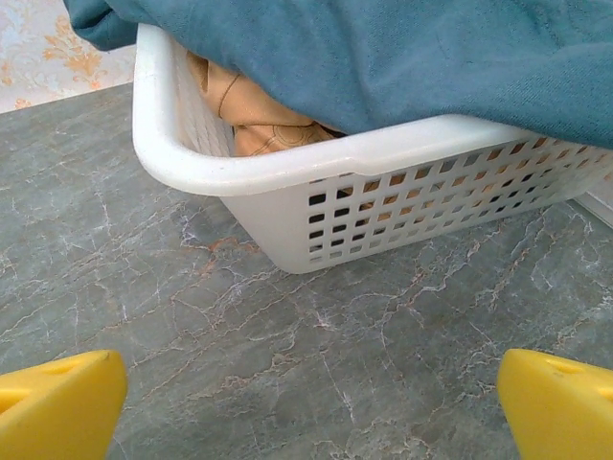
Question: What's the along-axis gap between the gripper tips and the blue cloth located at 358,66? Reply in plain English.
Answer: Depth-wise, along the approach, the blue cloth located at 358,66 lies in front of the fingers by 8.0cm.

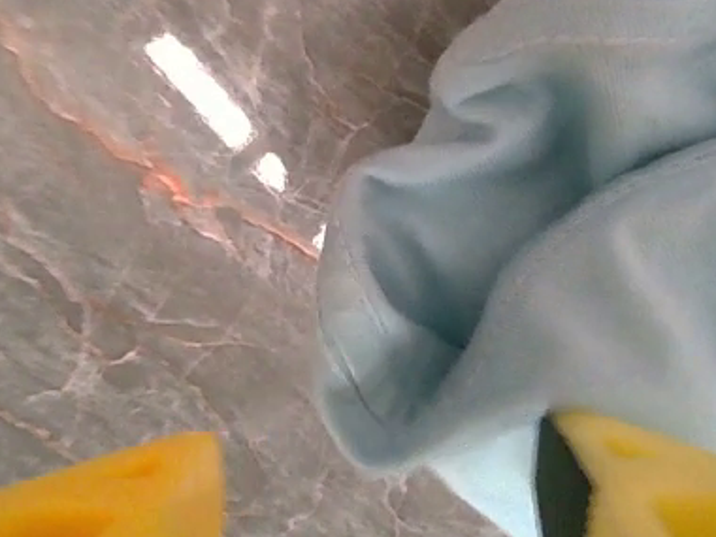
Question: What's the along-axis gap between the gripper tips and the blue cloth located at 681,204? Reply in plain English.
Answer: Depth-wise, along the approach, the blue cloth located at 681,204 lies in front of the fingers by 3.0cm.

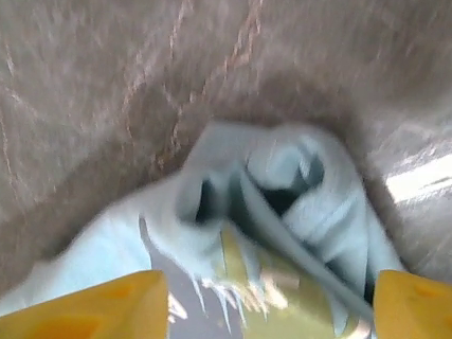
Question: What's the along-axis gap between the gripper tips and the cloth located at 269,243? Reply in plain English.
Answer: Depth-wise, along the approach, the cloth located at 269,243 lies in front of the fingers by 2.2cm.

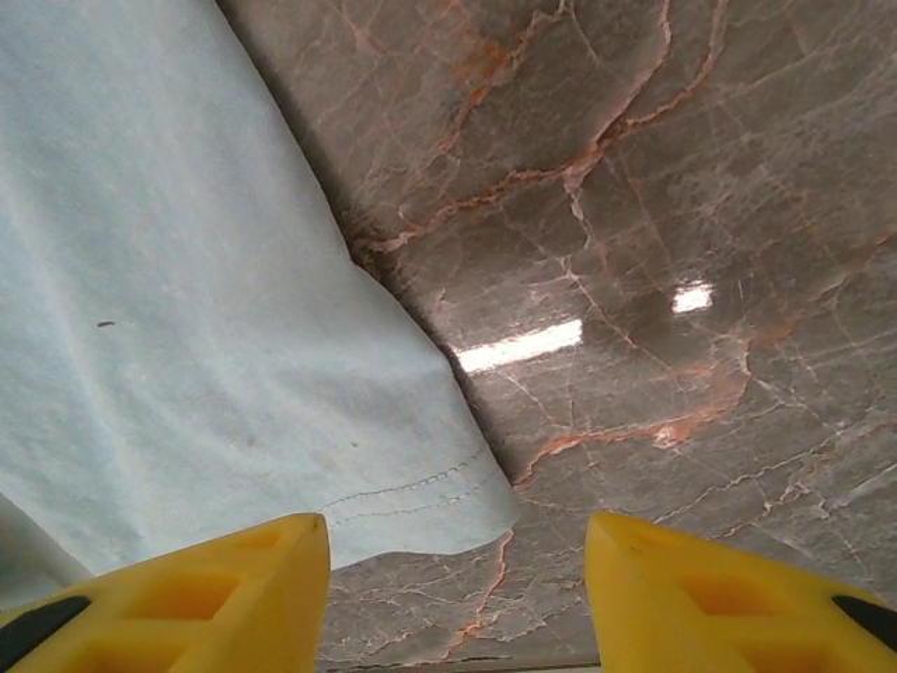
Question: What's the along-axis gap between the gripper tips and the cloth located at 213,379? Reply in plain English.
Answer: Depth-wise, along the approach, the cloth located at 213,379 lies in front of the fingers by 6.0cm.

